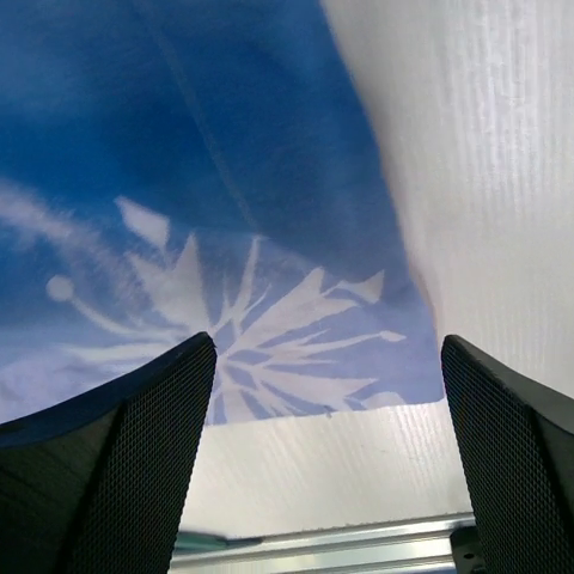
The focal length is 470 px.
What is the separation between the fingertips and the blue cloth seen at 166,178? (Unit: centimetres) 8.2 cm
